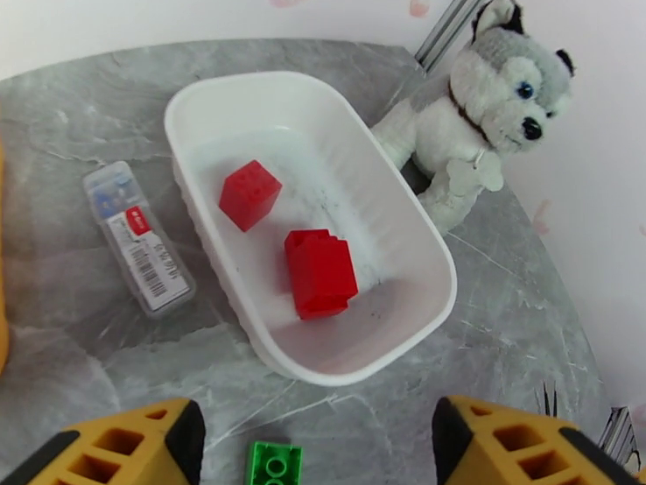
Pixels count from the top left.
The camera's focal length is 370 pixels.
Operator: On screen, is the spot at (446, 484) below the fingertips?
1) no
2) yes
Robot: 2
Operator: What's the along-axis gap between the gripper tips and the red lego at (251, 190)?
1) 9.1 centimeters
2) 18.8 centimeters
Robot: 2
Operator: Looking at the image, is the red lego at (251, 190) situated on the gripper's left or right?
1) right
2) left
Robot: 2
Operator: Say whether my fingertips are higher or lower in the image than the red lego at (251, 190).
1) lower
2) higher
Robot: 1
